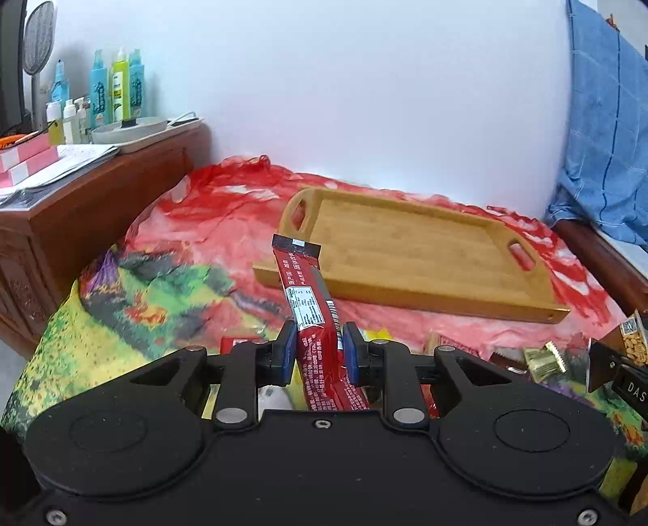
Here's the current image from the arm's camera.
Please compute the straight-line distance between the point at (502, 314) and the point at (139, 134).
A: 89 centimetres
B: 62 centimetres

B

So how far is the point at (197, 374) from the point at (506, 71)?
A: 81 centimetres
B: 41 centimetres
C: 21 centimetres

A

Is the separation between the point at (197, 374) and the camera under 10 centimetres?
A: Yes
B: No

A

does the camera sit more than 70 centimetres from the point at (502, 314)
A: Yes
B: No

B

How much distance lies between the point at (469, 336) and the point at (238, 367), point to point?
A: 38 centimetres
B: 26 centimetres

B

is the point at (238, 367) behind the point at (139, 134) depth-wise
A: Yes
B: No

B

